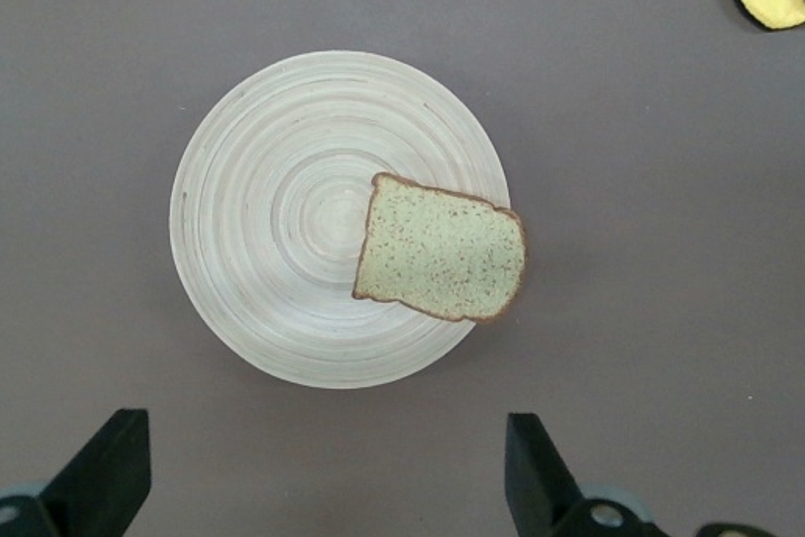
Which side edge of the image, left or right, would the plate located at (281,161) reach first if pushed sideways along the shortest route out? Left.
Which of the image's two halves, right or left, should you print if you want the part of the plate located at (281,161) out of the print? Right.
